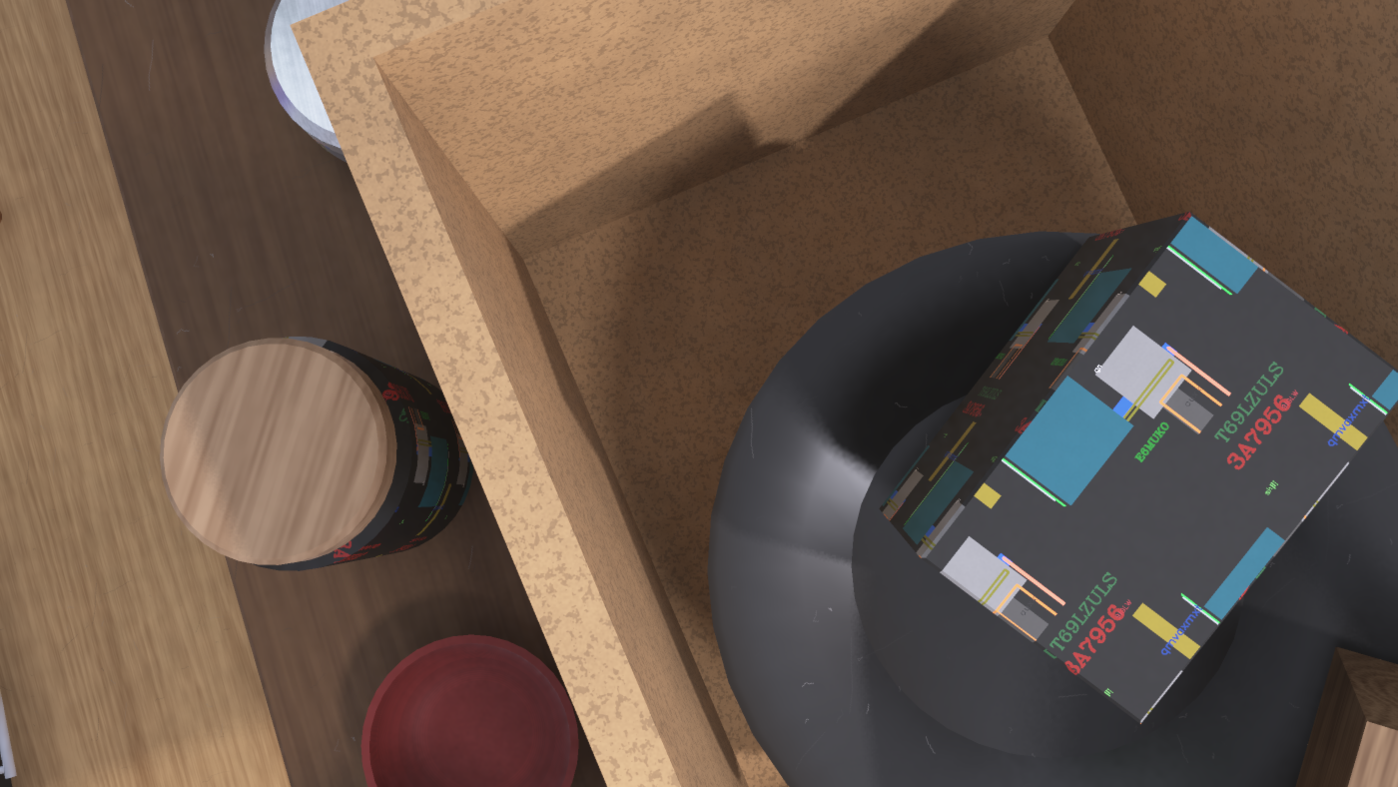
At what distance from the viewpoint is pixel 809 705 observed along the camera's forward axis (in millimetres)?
369

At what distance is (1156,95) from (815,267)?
139mm

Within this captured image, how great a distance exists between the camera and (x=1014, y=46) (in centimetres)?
46.9

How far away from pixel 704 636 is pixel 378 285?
0.629ft

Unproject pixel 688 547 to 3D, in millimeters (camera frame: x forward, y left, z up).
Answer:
(457, 4, -61)

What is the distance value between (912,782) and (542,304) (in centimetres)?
22.8

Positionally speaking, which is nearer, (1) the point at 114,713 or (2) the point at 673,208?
(2) the point at 673,208

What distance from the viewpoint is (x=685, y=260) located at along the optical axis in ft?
1.53

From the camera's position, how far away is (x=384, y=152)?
0.818 feet

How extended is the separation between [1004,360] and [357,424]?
0.19 m

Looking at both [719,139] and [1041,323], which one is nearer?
[1041,323]

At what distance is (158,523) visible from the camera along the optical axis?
1356mm

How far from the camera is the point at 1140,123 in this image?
43.2 centimetres

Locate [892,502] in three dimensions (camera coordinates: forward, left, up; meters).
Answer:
(0.333, -0.055, -0.031)

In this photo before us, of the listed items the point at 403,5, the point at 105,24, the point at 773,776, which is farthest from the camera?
the point at 105,24

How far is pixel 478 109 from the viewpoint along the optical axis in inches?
11.91

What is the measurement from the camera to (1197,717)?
0.35 meters

